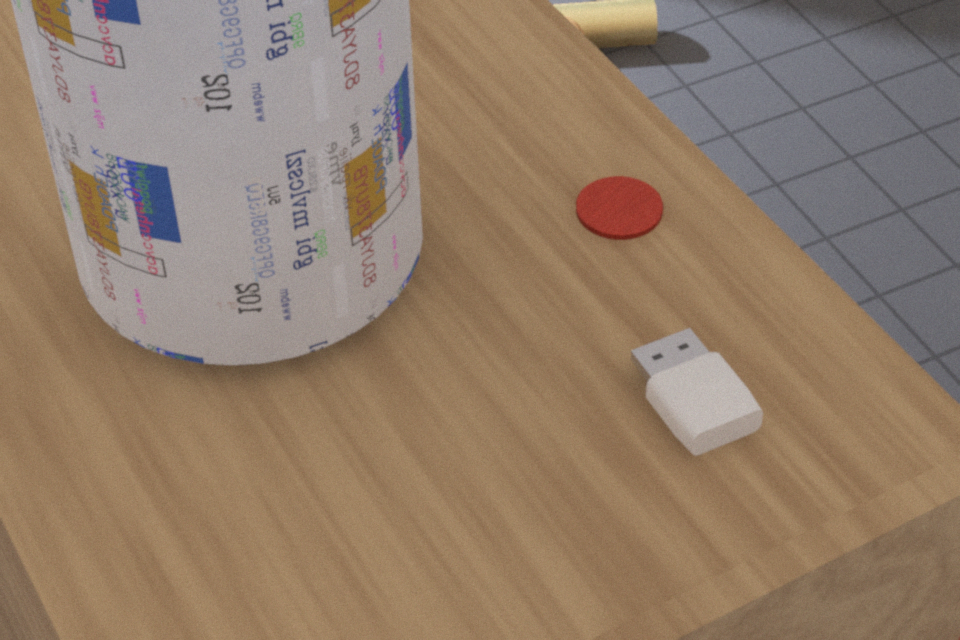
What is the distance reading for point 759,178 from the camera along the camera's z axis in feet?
3.318

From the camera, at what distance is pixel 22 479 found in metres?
0.365

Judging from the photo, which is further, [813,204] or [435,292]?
[813,204]

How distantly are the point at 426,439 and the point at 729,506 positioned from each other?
62 millimetres

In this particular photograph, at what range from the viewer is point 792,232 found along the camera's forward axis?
98.1 cm

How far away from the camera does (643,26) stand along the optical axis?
1.078 m

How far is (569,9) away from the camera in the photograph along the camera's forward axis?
1.079 m

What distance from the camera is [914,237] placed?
97.6 cm

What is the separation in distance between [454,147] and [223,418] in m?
0.096

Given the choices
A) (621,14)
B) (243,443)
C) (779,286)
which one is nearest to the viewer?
(243,443)

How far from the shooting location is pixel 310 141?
34.2 cm

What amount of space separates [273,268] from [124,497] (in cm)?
5.4

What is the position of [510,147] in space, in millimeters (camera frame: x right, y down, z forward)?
(7, -41, 433)

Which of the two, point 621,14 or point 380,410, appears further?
point 621,14

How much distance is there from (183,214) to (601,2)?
0.767 m

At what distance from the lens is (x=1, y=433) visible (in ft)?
1.225

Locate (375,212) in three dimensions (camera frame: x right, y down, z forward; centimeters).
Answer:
(-2.1, -2.1, 36.7)
